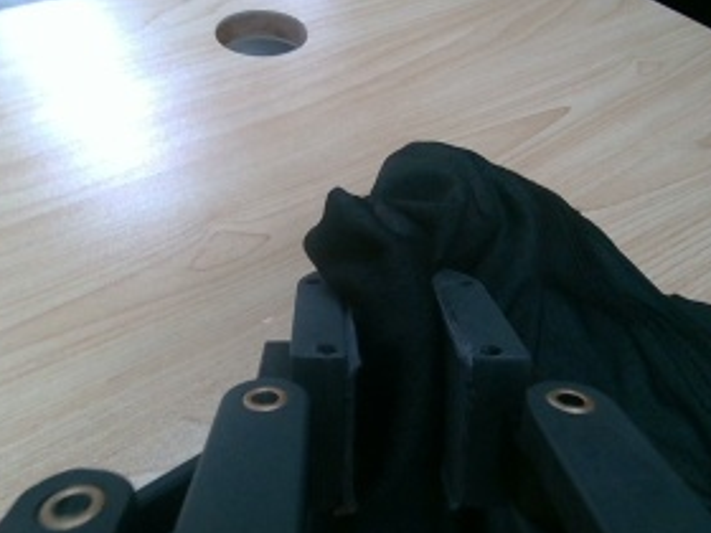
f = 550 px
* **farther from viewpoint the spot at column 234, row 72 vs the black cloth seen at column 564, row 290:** spot at column 234, row 72
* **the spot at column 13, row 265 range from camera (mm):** 186
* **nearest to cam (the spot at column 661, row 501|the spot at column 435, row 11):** spot at column 661, row 501
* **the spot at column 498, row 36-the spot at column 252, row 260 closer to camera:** spot at column 252, row 260
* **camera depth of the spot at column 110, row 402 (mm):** 158
